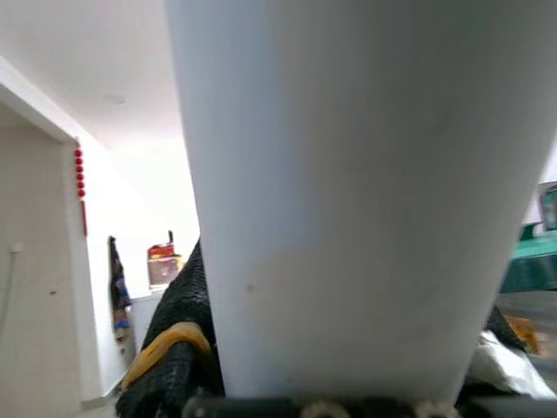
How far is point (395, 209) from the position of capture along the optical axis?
0.155 ft

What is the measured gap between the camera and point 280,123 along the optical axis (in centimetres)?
4.6

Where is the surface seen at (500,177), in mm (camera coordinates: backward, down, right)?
(-48, -4, 31)

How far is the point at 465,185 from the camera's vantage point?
0.153 ft

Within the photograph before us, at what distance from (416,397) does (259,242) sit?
0.135ft

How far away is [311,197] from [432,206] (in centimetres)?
1.6

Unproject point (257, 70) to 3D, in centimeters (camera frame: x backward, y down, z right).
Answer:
(-4.5, -1.7, -0.3)

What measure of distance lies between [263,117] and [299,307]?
0.030 meters

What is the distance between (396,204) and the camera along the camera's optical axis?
47mm

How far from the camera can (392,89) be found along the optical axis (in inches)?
1.63

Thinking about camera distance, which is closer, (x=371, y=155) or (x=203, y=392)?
(x=371, y=155)

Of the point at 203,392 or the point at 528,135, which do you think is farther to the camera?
the point at 203,392

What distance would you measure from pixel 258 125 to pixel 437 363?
1.99 inches

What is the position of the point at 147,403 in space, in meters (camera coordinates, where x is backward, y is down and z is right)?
(-0.062, 0.036, -0.023)

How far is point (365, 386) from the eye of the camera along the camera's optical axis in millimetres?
61

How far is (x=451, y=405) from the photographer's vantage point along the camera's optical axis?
0.215 ft

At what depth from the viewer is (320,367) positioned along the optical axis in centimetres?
6.0

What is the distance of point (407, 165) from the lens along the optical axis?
4.5 centimetres

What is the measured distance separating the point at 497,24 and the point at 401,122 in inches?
0.59
